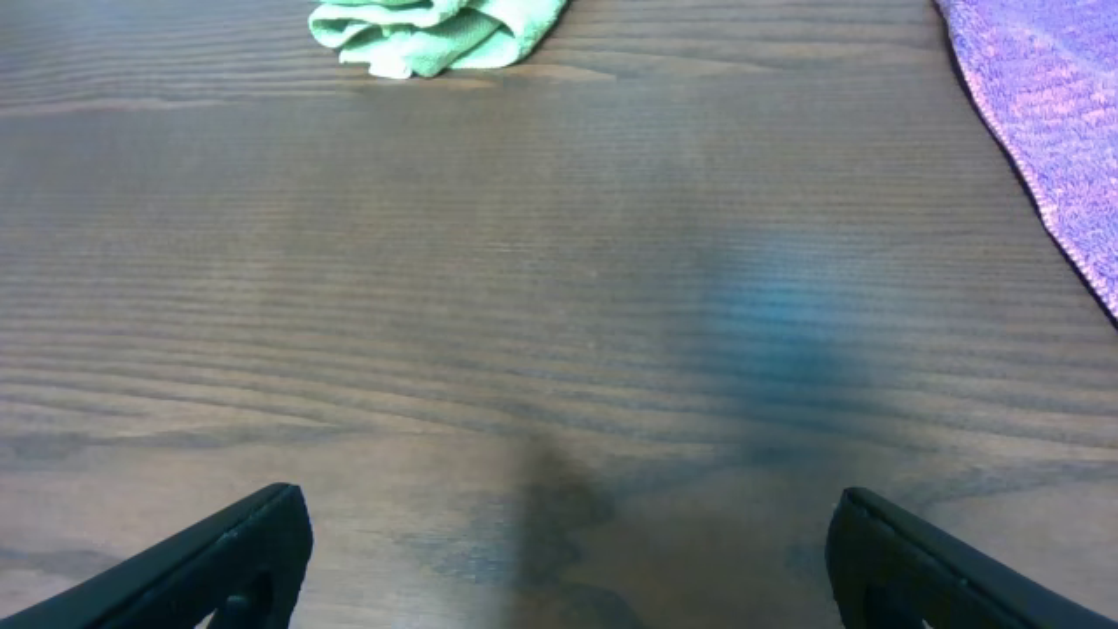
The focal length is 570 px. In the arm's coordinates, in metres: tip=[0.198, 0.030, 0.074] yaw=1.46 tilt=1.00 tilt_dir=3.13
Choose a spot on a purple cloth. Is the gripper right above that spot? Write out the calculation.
Purple cloth: at (1035, 44)
Spot straight below the gripper: (598, 576)
Gap right in the image ≈ 0.197 m
Gap up in the image ≈ 0.211 m
Image right, in the arm's axes = (cos(yaw), sin(yaw)) = (cos(1.46), sin(1.46)) = (0.111, 0.994)
Image up, in the arm's axes = (-sin(yaw), cos(yaw)) = (-0.994, 0.111)
Move = gap right * image right + gap up * image up = 0.197 * (0.111, 0.994) + 0.211 * (-0.994, 0.111) = (-0.188, 0.219) m
Goal = tip + move = (0.198, 0.030) + (-0.188, 0.219) = (0.010, 0.249) m
Distance to move = sqrt((-0.188)^2 + 0.219^2) = 0.289 m
Lined up (within 0.02 m)? 0.289 >= 0.02, so no
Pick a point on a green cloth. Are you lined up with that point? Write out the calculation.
Green cloth: at (421, 37)
Spot straight below the gripper: (598, 576)
Gap right in the image ≈ -0.083 m
Gap up in the image ≈ 0.244 m
Image right, in the arm's axes = (cos(yaw), sin(yaw)) = (cos(1.46), sin(1.46)) = (0.111, 0.994)
Image up, in the arm's axes = (-sin(yaw), cos(yaw)) = (-0.994, 0.111)
Move = gap right * image right + gap up * image up = -0.083 * (0.111, 0.994) + 0.244 * (-0.994, 0.111) = (-0.252, -0.055) m
Goal = tip + move = (0.198, 0.030) + (-0.252, -0.055) = (-0.054, -0.025) m
Distance to move = sqrt((-0.252)^2 + (-0.055)^2) = 0.258 m
Lined up (within 0.02 m)? 0.258 >= 0.02, so no
